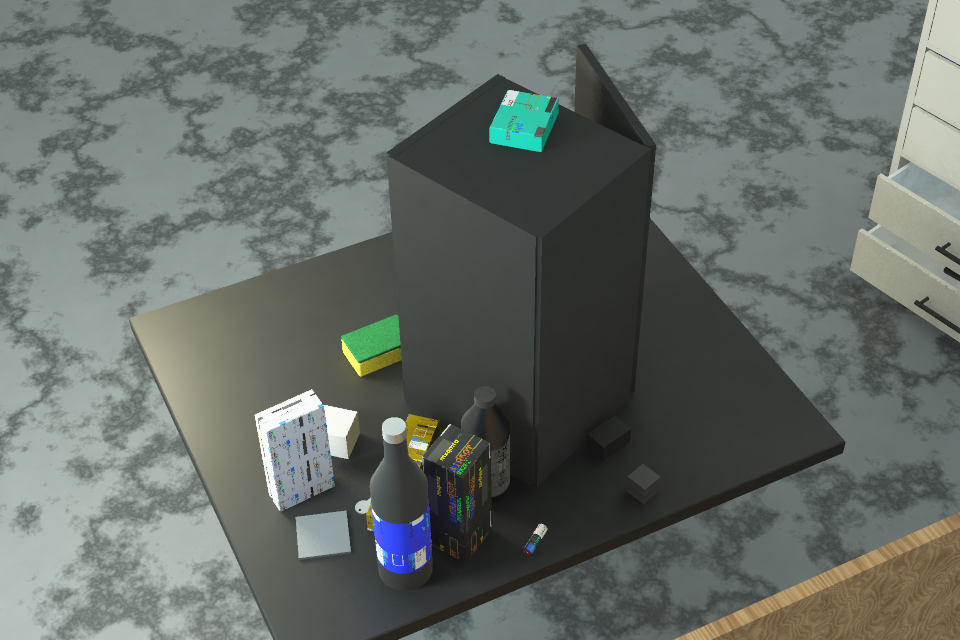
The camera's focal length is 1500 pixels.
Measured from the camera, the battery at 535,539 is 2.10 meters away.
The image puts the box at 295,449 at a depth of 2.09 meters.
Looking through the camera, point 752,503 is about 3.00 meters away.
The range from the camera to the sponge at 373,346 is 2.34 meters.
